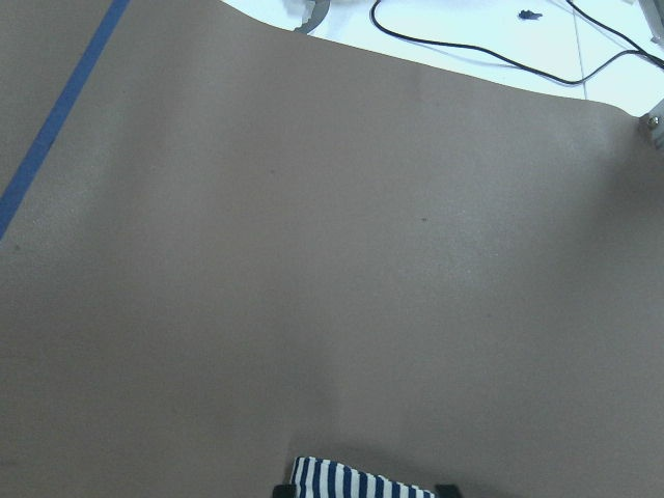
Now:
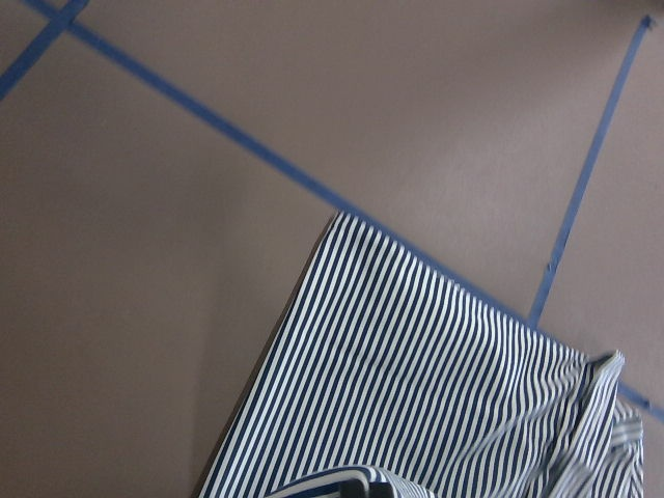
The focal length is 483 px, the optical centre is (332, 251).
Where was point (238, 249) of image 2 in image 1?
out of view
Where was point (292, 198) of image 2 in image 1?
out of view
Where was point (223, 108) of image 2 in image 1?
out of view
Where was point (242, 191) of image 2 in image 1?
out of view
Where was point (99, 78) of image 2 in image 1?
out of view
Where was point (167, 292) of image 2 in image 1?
out of view
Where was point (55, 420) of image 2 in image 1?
out of view
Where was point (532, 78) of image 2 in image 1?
[612, 411]
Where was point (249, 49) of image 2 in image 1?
out of view
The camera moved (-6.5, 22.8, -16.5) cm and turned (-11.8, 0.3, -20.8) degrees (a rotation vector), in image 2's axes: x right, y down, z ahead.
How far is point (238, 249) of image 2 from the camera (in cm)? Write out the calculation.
Same point in image 1: out of view, so can't triangulate
Estimated depth ≈ 32.6 cm
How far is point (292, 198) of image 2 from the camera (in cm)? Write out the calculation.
Same point in image 1: out of view, so can't triangulate
Estimated depth ≈ 34.3 cm
